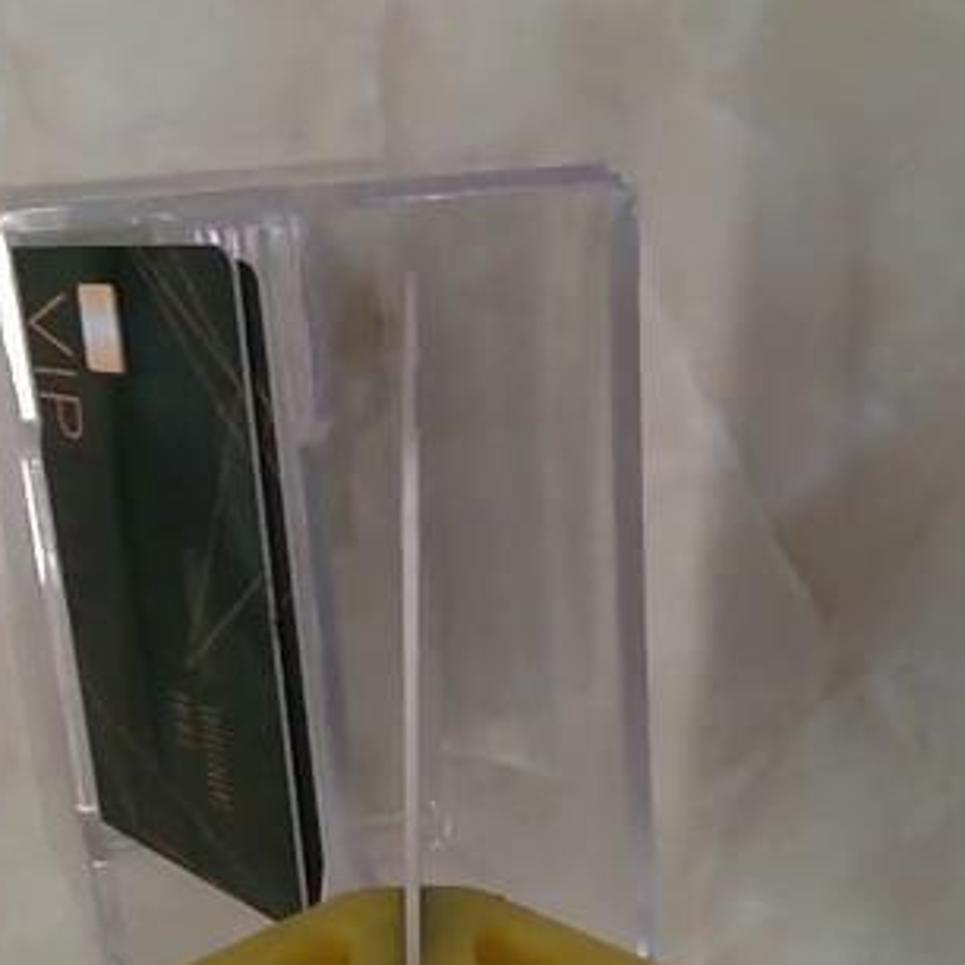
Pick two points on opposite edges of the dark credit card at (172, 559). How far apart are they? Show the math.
Actual span ~ 8.4 cm
Opposite edges: (129, 248), (219, 888)
Span in the image = sqrt((219 - 129)**2 + (888 - 248)**2) = 646 px
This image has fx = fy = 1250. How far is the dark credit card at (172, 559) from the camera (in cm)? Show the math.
Distance = focal length * actual span / span in the image = 1250 * 8.4 / 646 = 16.3 cm
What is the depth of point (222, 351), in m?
0.137
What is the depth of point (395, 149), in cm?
17.8
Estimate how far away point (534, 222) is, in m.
0.181
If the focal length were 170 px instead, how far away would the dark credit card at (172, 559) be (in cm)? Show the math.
Distance = focal length * actual span / span in the image = 170 * 8.4 / 646 = 2.2 cm
